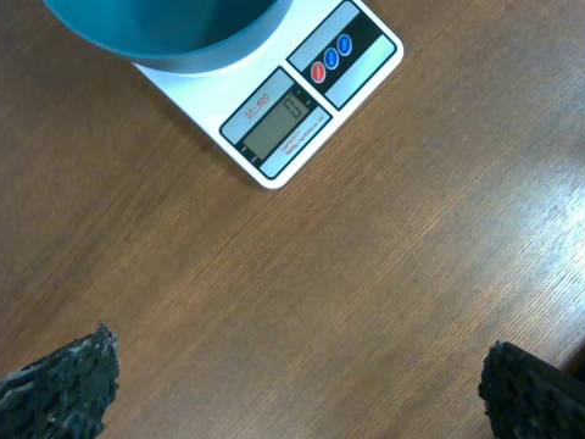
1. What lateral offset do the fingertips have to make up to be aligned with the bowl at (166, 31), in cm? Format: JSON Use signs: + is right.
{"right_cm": -10.9}
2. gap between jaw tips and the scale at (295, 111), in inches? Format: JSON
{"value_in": 9.1}
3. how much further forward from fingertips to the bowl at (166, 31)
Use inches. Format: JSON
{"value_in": 10.6}
